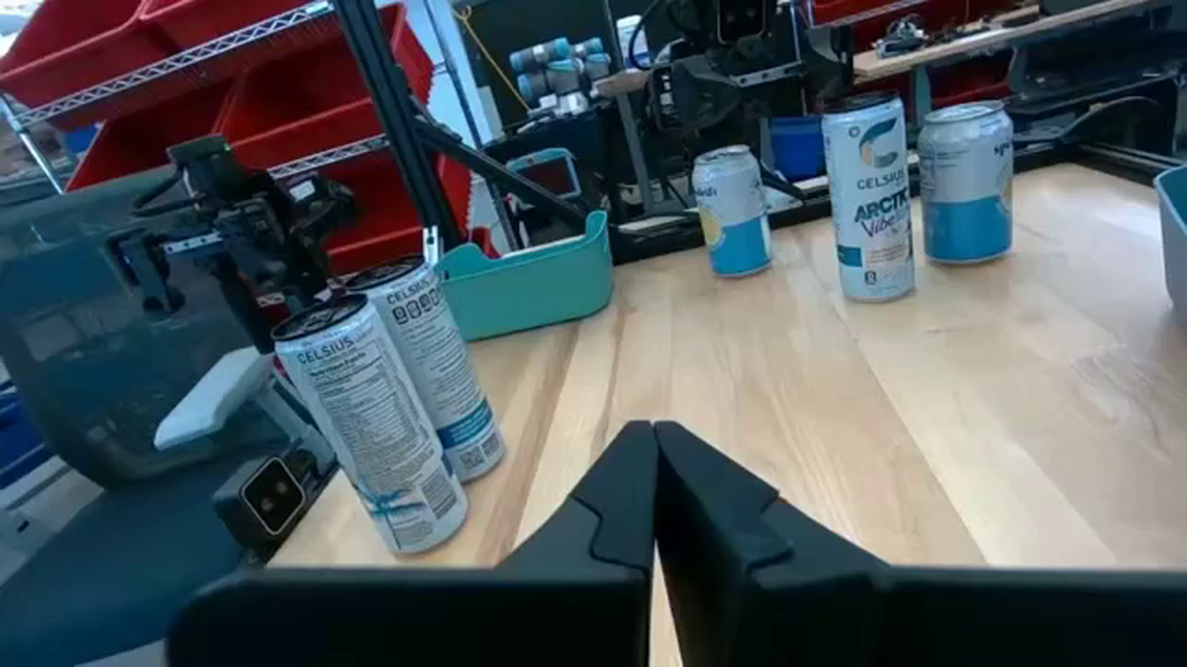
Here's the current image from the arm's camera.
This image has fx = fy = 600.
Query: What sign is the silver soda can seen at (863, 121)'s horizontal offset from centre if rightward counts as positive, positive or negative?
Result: Positive
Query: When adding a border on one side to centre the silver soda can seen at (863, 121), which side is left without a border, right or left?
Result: Left
